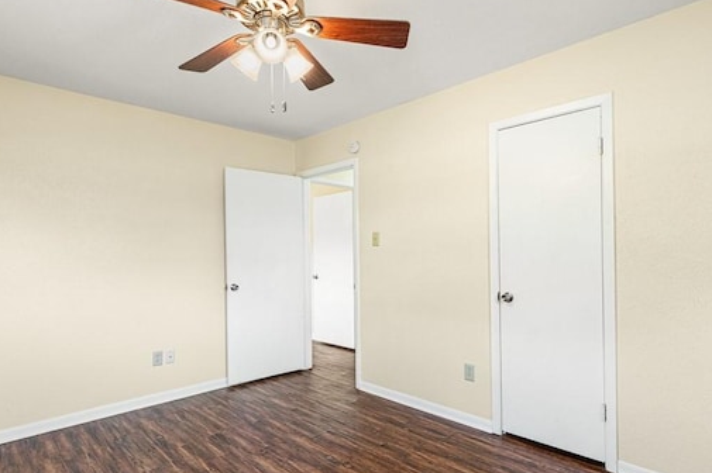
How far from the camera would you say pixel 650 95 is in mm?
2247

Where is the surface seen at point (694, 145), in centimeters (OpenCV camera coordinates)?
(169, -45, 209)

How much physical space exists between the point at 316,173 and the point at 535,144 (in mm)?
2255

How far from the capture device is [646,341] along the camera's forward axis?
2.18 metres

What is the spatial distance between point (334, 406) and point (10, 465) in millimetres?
2117

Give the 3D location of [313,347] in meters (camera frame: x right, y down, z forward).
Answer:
(-0.58, 1.53, 5.56)

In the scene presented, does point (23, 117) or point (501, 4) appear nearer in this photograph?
point (501, 4)

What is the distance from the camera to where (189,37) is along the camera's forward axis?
94.0 inches

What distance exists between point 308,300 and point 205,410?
1.55 meters

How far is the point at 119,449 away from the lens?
259 centimetres

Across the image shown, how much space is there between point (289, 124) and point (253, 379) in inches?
98.4

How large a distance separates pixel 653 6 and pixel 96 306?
13.2ft

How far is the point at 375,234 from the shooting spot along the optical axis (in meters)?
3.66

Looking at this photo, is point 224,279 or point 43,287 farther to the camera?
point 224,279

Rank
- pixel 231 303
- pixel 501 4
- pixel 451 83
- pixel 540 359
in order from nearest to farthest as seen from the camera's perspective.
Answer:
pixel 501 4 → pixel 540 359 → pixel 451 83 → pixel 231 303

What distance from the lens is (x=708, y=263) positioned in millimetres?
2022

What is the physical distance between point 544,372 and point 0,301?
3.63 m

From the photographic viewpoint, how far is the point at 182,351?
3585 mm

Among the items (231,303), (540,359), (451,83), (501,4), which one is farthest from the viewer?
(231,303)

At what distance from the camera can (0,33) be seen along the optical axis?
2.30 meters

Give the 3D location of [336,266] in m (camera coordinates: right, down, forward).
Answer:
(-0.27, 0.43, 5.60)

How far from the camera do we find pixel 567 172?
2.54 metres

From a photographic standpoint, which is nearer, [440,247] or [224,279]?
[440,247]
